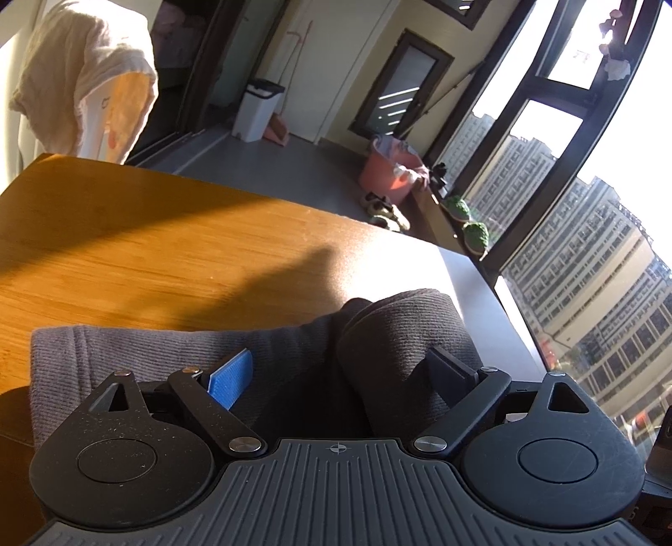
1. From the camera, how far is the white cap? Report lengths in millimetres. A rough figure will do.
I can't spot any white cap.
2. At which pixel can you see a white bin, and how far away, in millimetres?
(258, 109), 1659 millimeters
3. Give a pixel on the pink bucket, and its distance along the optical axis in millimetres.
(386, 172), 1859 millimeters
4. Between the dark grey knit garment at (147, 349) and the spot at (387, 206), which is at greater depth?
the spot at (387, 206)
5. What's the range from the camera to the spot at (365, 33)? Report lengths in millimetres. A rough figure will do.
1764 millimeters
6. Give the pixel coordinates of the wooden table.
(168, 252)
